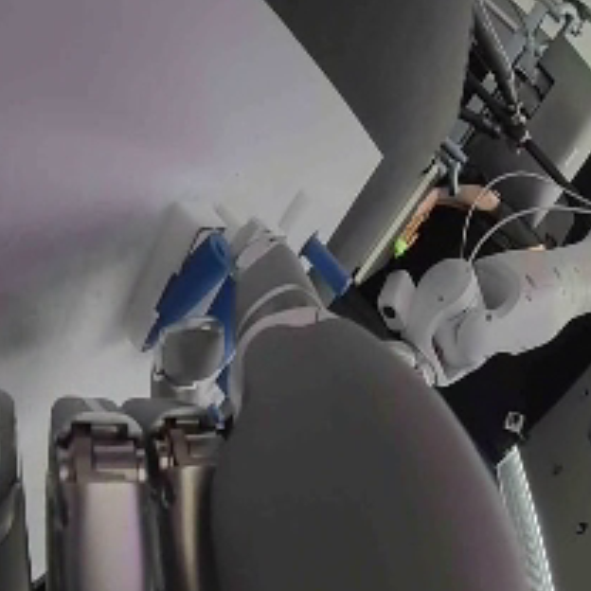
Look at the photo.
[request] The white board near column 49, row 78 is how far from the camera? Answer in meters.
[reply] 0.068 meters or so.
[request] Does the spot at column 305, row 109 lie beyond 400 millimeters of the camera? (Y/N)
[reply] N
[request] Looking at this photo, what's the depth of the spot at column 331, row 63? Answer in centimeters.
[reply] Roughly 18.0 centimeters.
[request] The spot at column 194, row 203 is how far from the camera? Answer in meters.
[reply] The depth is 0.149 meters.
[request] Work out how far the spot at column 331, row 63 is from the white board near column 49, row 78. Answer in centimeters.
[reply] Estimated: 14.2 centimeters.
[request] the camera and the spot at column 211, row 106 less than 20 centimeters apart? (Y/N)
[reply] Y
